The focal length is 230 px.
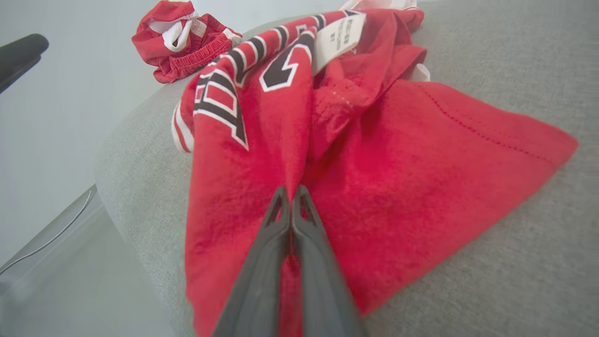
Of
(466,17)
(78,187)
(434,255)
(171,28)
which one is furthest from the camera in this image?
(78,187)

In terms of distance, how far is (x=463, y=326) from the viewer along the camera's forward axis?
8.0 cm

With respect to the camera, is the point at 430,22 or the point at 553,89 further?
the point at 430,22

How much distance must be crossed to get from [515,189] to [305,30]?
0.463 ft

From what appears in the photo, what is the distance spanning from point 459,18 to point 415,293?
0.244 metres

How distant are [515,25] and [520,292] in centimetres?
20.2

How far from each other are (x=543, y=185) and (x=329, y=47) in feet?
0.395

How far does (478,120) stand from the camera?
0.117m

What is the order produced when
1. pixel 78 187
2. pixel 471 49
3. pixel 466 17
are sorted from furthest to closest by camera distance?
pixel 78 187 → pixel 466 17 → pixel 471 49

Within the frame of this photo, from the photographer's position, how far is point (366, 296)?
0.311 ft

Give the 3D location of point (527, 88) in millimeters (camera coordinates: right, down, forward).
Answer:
(128, -55, 123)

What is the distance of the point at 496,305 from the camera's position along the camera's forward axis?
79 mm

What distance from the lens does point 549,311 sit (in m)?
0.072

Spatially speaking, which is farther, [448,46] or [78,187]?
[78,187]

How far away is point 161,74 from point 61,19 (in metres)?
0.576

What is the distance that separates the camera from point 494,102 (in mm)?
126

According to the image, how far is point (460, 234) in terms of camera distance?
9.6 centimetres

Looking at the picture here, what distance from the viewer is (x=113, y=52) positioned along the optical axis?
726 millimetres

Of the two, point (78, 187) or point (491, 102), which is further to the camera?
point (78, 187)

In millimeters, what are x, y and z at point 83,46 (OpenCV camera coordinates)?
(-675, -434, 666)

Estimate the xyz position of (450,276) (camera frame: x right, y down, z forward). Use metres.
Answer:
(0.060, 0.036, 0.090)

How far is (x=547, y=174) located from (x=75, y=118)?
3.479 feet

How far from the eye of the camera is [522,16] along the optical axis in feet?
0.555
